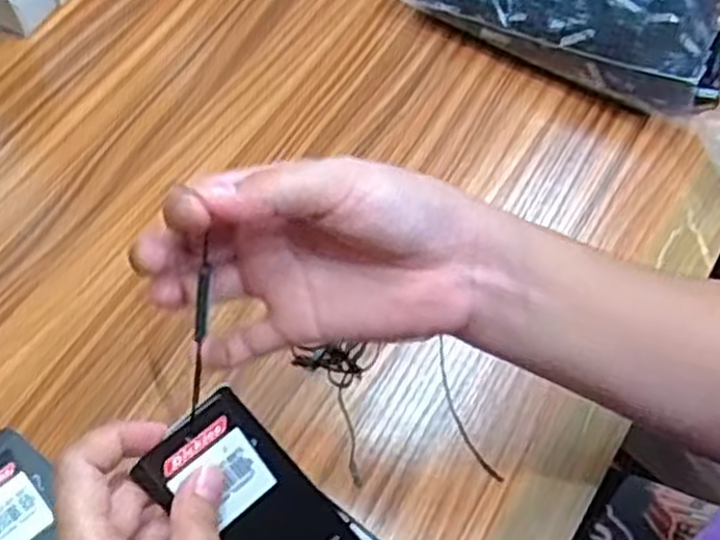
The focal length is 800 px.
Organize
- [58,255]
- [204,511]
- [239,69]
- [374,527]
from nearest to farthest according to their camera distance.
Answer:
[204,511] < [374,527] < [58,255] < [239,69]

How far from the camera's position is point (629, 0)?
0.526 metres

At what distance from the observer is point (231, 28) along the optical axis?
0.602 meters

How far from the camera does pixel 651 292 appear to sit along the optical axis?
34.0cm

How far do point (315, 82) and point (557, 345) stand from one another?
322 mm

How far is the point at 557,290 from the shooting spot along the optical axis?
315 millimetres

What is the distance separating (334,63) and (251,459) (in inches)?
14.01

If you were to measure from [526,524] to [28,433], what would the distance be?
0.280 metres

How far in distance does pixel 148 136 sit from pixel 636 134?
335 millimetres

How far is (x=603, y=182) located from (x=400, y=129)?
137 millimetres

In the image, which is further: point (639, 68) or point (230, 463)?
point (639, 68)

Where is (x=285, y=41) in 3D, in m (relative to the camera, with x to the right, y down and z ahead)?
(-0.056, -0.172, 0.599)

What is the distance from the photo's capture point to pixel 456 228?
0.293 meters

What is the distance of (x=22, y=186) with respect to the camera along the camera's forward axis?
1.739 ft

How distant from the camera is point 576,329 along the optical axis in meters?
0.324

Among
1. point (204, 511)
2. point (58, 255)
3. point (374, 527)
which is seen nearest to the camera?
point (204, 511)

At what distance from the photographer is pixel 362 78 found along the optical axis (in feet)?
1.900

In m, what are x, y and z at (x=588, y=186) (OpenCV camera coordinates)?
(0.147, -0.054, 0.535)

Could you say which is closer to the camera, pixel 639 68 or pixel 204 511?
pixel 204 511

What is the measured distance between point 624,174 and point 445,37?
6.51 inches

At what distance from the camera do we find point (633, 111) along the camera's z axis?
22.14 inches

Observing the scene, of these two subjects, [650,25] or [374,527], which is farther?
[650,25]

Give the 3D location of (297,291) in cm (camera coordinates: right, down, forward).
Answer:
(-2.4, 0.8, 31.1)
